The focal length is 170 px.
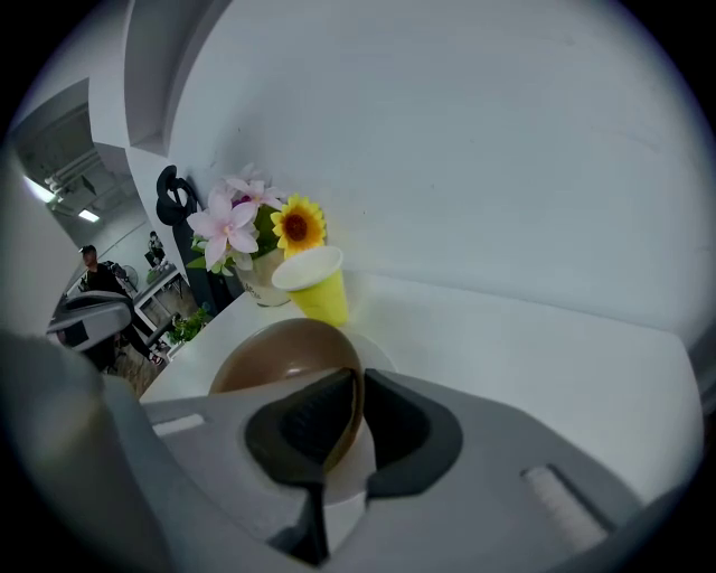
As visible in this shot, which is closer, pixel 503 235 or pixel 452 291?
pixel 503 235

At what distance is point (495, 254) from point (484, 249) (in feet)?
0.043

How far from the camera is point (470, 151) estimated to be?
10.9cm

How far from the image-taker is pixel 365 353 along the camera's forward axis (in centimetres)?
14.8

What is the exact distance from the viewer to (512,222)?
12.4 cm

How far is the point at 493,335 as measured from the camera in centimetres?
13.5

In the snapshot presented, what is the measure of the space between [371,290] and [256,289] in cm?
16.8

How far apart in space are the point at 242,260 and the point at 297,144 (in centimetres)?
16.8

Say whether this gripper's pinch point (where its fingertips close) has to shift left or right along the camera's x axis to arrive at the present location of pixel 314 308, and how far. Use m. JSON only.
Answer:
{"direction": "left", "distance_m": 0.036}

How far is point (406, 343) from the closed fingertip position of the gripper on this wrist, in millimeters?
72

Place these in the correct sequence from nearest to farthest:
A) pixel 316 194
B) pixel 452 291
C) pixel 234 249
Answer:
pixel 234 249 < pixel 452 291 < pixel 316 194

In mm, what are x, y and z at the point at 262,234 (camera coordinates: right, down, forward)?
(-127, -66, 198)

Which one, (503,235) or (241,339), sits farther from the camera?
(241,339)

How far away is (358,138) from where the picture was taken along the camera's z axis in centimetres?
14.7

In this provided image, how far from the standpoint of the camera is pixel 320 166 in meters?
0.188

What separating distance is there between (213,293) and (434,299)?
60.4 centimetres

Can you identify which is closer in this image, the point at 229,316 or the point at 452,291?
the point at 452,291

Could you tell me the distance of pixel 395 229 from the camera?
197 millimetres

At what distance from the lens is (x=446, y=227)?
0.164 metres

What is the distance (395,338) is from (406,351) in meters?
0.019

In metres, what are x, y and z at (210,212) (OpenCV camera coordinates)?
(-0.145, -0.071, 0.125)

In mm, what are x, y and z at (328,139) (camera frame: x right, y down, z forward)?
(-37, -170, 160)

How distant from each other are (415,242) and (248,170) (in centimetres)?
24.9

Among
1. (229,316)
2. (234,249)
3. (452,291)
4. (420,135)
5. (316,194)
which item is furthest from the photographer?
(229,316)

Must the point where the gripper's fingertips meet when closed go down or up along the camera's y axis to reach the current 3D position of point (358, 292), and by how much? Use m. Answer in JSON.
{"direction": "up", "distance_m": 0.043}

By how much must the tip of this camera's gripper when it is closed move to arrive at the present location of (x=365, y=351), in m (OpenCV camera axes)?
(0.012, 0.008, 0.042)

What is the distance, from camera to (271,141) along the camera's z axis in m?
0.190
